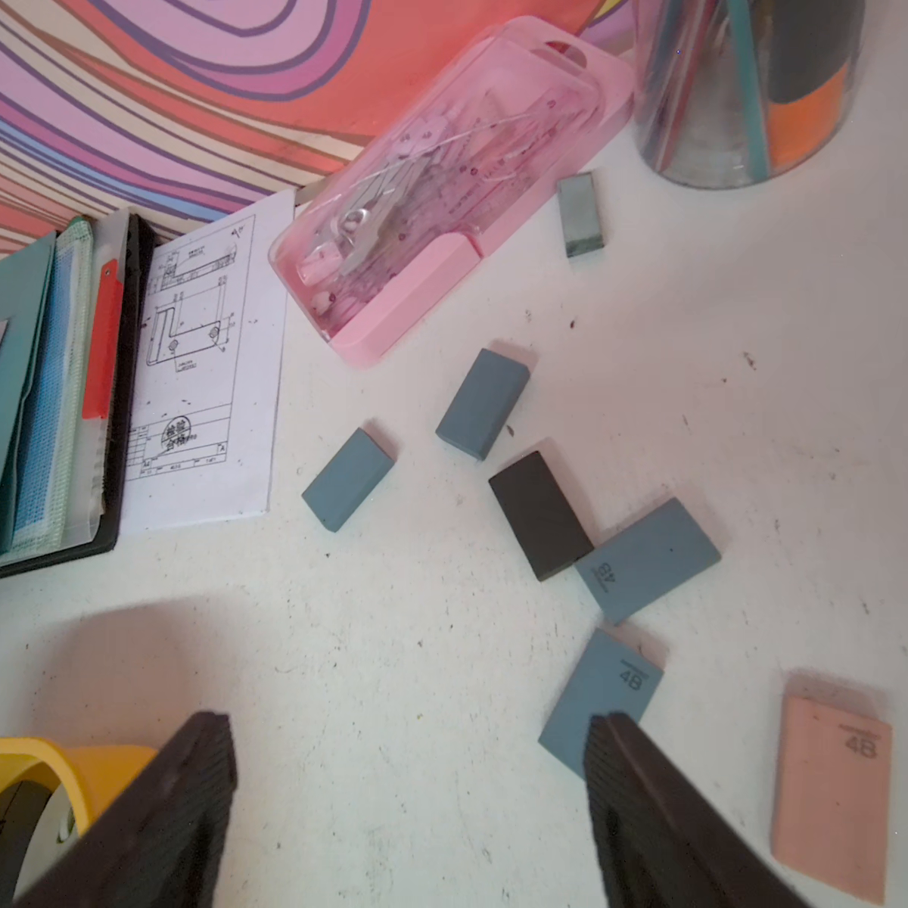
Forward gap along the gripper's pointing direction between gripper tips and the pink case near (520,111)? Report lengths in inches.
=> Still 10.3 inches.
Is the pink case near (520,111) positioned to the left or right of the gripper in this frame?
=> It's right for the pink case near (520,111).
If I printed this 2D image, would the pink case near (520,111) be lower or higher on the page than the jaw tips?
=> The pink case near (520,111) is higher in the 2D image.
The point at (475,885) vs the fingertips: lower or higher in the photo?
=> The point at (475,885) is lower in the photo.
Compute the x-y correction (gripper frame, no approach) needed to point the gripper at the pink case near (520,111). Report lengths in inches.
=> Shift 2.1 inches to the right and 4.7 inches up.
